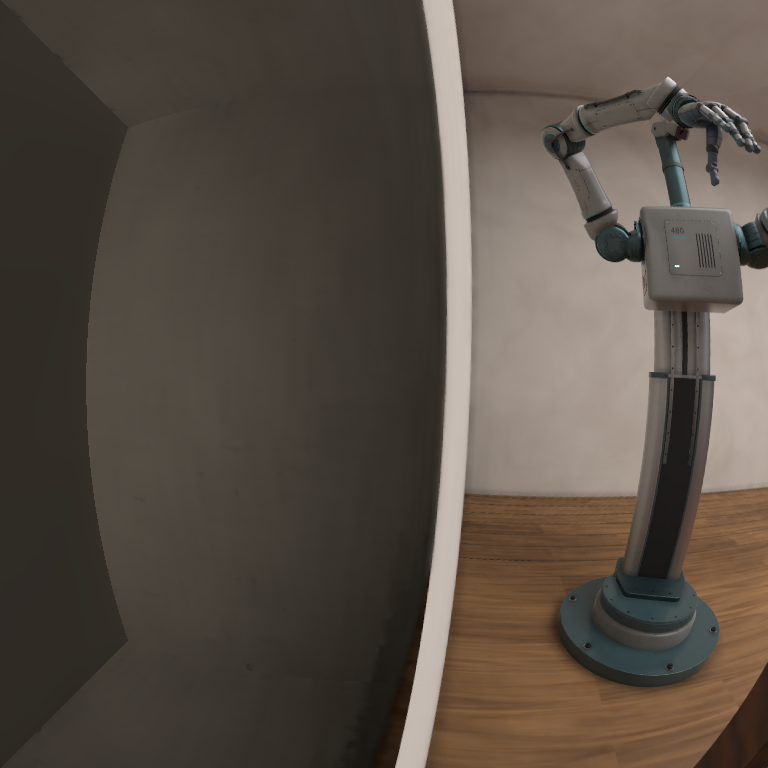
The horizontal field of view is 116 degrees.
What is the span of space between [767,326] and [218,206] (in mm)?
3135

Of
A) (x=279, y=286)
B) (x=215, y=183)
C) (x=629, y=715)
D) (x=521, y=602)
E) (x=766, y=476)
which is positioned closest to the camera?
(x=215, y=183)

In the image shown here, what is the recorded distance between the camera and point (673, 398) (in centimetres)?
83.2

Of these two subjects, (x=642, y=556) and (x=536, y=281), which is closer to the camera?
(x=642, y=556)

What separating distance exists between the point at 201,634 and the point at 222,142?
21.3 centimetres

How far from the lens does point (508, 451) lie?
6.994 ft

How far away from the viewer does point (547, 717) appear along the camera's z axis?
1.836ft

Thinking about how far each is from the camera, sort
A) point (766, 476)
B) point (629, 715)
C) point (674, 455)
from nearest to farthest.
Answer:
point (629, 715) → point (674, 455) → point (766, 476)

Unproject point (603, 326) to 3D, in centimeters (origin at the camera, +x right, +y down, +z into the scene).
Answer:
(129.6, -34.0, 196.5)

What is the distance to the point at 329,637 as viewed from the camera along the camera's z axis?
27.8 cm

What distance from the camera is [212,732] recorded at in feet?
0.377

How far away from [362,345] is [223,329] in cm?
21.0

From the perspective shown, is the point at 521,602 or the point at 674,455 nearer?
the point at 674,455

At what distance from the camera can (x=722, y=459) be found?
5.840 ft

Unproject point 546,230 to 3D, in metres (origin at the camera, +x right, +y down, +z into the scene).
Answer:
(0.978, -0.924, 2.012)

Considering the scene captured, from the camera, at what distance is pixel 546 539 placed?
1.516m

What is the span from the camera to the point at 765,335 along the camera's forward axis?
1.652 meters

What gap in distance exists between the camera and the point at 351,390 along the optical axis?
0.327 metres

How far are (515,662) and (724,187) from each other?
10.176 ft

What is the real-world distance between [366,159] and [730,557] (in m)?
1.932

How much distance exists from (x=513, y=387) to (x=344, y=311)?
1.972m

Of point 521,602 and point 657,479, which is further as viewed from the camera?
point 521,602

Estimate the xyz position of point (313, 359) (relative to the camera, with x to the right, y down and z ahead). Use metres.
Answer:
(-0.046, -0.016, 0.246)
